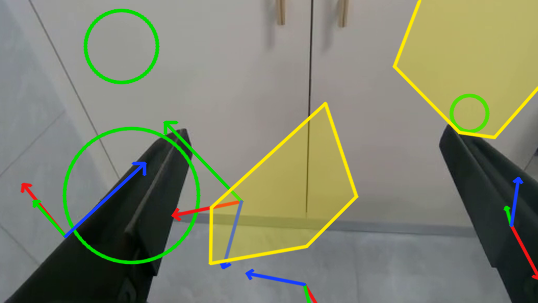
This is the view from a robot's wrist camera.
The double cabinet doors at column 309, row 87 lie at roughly 0.517 m from the camera.
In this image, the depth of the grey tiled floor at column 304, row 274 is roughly 0.748 m.
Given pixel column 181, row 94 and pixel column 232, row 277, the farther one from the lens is pixel column 232, row 277.
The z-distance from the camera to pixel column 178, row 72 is 0.525 m.
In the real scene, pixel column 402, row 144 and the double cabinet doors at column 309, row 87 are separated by 0.193 m, point to point.
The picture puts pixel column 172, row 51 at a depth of 0.503 m.
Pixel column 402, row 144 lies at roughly 0.561 m from the camera.
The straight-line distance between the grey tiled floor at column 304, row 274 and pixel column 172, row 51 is 0.540 m.
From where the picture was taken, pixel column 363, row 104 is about 0.521 m away.
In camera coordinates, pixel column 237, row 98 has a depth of 0.544 m.
